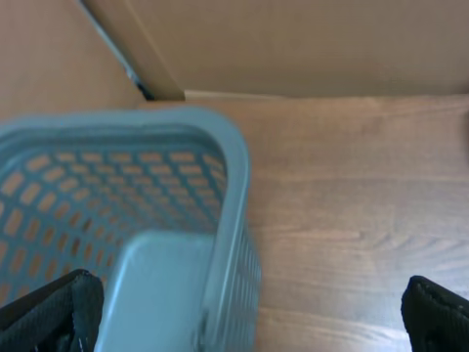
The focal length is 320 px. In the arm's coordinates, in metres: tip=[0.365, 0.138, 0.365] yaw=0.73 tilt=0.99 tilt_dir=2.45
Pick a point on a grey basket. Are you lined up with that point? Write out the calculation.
Grey basket: at (68, 181)
Going straight down, the gripper lands at: (310, 340)
Offset right in the image: about -0.260 m
Offset up in the image: about 0.162 m
Image right, in the arm's axes = (cos(yaw), sin(yaw)) = (cos(0.73), sin(0.73)) = (0.745, 0.667)
Image up, in the arm's axes = (-sin(yaw), cos(yaw)) = (-0.667, 0.745)
Move = offset right * image right + offset up * image up = -0.260 * (0.745, 0.667) + 0.162 * (-0.667, 0.745) = (-0.302, -0.053) m
Goal = tip + move = (0.365, 0.138) + (-0.302, -0.053) = (0.063, 0.085) m
Length of the move = sqrt((-0.302)^2 + (-0.053)^2) = 0.307 m
Lined up (within 0.02 m)? 0.307 >= 0.02, so no
